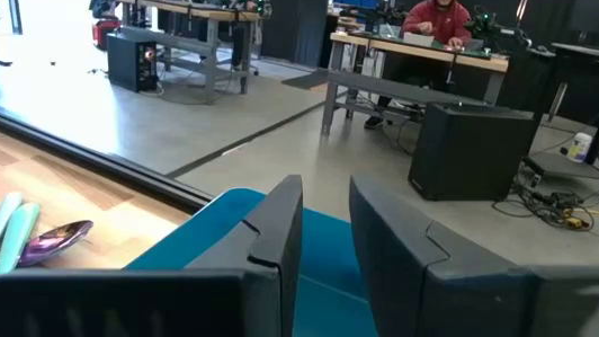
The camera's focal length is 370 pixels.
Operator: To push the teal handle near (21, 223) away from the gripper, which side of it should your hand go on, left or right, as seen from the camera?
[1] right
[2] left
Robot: 1
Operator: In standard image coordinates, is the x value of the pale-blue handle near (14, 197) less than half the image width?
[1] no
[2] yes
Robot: 2
